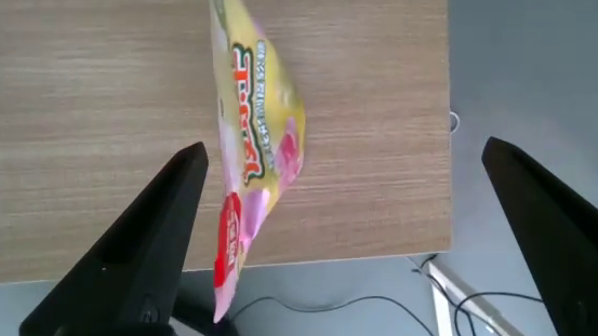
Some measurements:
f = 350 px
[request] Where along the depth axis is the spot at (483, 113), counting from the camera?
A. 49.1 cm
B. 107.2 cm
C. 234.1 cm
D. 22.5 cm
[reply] B. 107.2 cm
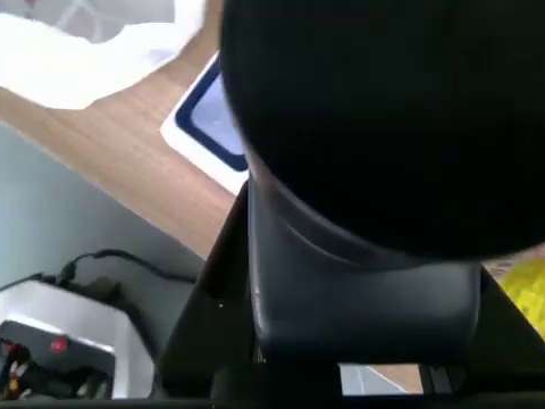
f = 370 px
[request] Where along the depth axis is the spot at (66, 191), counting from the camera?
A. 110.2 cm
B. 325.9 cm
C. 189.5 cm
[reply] A. 110.2 cm
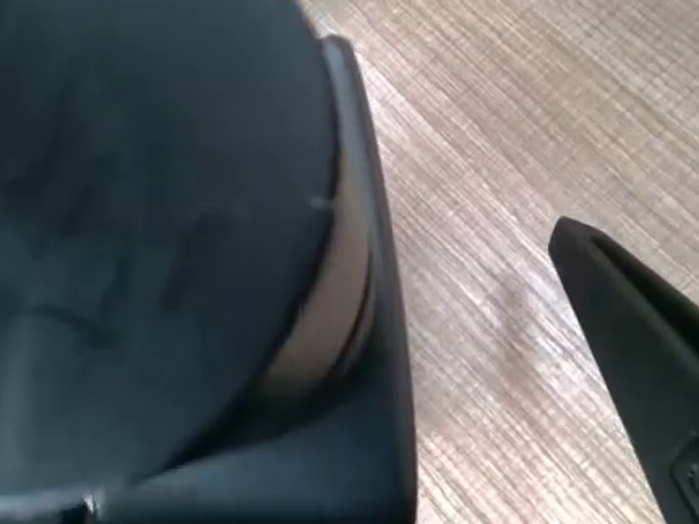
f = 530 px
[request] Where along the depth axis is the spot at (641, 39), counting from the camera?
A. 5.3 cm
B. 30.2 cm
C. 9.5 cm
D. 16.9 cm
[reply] D. 16.9 cm
